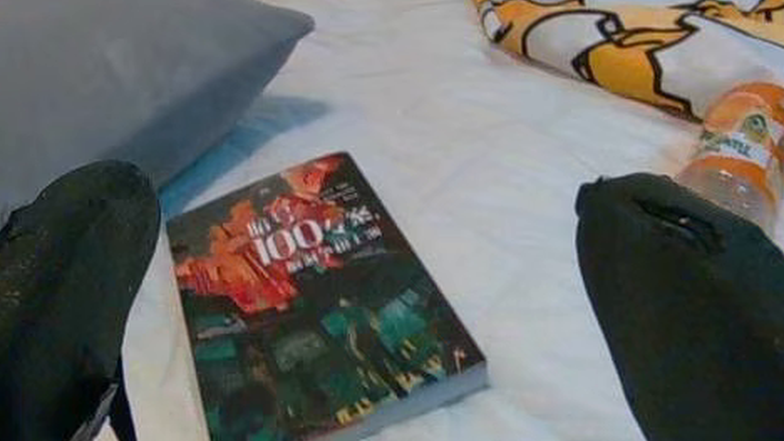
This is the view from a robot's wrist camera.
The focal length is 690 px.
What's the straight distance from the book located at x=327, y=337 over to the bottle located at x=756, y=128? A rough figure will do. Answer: 0.27 m.
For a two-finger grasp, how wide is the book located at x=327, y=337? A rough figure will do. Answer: 0.14 m.
